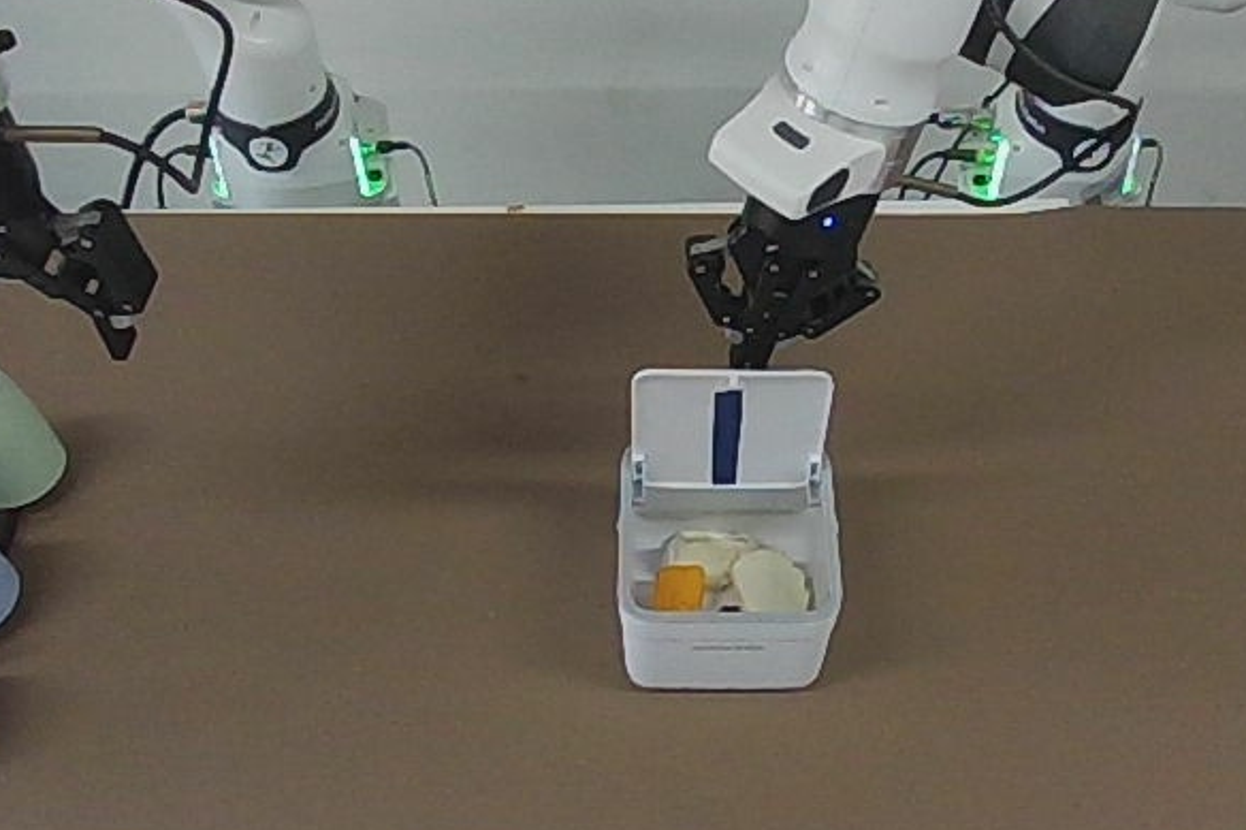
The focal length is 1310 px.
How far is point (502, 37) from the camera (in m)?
1.824
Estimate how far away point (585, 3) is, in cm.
178.3
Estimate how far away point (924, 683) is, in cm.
96.2
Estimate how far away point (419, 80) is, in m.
1.866
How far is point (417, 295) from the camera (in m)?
1.176
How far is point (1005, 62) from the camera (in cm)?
73.2
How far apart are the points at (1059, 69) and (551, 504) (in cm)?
51.8
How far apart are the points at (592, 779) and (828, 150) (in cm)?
46.6
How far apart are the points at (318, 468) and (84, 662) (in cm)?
22.7
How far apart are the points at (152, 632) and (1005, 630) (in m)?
0.638
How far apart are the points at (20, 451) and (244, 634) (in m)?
0.220
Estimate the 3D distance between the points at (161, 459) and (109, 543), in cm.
8.3
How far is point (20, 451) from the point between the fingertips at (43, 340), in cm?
28.6
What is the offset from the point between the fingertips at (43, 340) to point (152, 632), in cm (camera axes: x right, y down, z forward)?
-3.5, 19.5, 23.2
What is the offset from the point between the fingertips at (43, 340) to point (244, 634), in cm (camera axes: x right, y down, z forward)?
3.4, 19.6, 23.2
